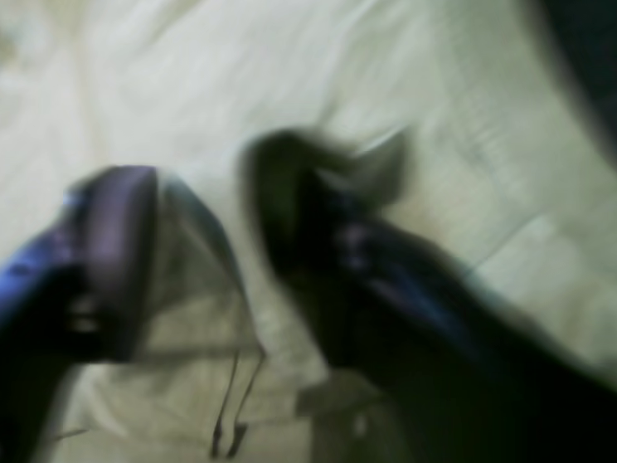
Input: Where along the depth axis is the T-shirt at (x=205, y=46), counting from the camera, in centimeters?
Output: I'd say 24 centimeters.
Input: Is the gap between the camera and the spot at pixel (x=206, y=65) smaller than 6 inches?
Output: no
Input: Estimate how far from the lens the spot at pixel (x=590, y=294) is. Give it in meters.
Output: I'd estimate 0.15 meters.
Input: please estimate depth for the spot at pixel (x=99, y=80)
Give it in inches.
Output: It's roughly 11 inches from the lens.
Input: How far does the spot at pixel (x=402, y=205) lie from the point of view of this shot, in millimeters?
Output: I'd estimate 180 millimeters.
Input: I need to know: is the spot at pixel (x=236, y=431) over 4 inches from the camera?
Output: yes
